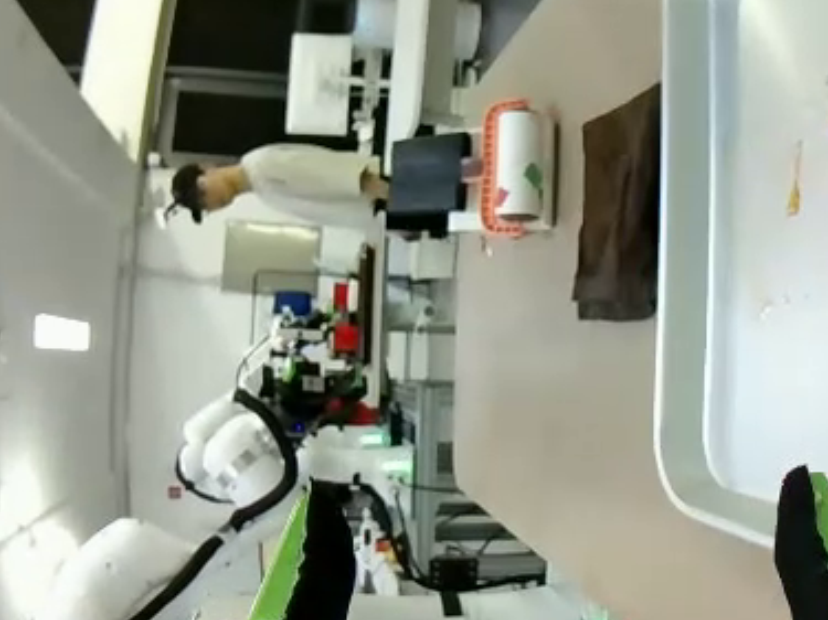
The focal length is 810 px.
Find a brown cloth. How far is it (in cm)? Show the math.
Position in the image: (614, 281)
Opposite edges: (615, 321), (620, 107)
Span in the image = sqrt((620 - 615)**2 + (321 - 107)**2) = 214 px
Actual span ~ 16.4 cm
Distance from the camera = focal length * actual span / span in the image = 810 * 16.4 / 214 = 62.1 cm
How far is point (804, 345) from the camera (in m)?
0.376
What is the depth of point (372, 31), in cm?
532.8
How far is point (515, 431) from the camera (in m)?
0.871
